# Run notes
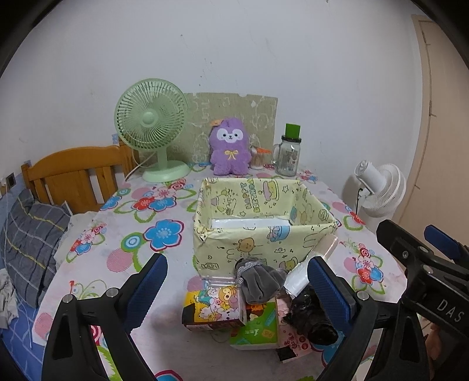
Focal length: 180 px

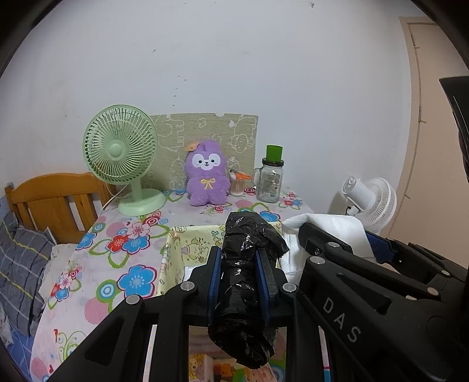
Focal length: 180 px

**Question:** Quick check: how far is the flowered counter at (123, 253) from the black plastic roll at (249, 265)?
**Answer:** 14.2 in

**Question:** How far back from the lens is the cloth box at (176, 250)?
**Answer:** 10.9 in

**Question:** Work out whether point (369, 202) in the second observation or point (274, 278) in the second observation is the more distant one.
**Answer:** Point (369, 202) in the second observation

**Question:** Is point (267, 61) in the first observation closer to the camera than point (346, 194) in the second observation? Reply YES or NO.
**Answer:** YES

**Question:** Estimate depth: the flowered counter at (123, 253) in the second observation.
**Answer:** 13.5 in

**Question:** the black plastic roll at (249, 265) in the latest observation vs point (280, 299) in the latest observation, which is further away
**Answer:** The black plastic roll at (249, 265) in the latest observation

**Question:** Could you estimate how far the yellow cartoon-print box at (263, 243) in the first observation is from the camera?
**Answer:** 8.4 in

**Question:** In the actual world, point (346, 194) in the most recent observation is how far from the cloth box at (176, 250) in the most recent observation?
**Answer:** 27.5 in

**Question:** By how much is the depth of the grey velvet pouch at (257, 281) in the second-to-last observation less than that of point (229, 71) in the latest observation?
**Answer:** 12.5 in

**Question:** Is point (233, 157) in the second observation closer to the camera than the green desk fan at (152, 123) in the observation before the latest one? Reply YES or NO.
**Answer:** NO

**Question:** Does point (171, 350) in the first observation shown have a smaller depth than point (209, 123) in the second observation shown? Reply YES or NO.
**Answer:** YES

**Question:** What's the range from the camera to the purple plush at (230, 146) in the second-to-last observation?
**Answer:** 22.4 in

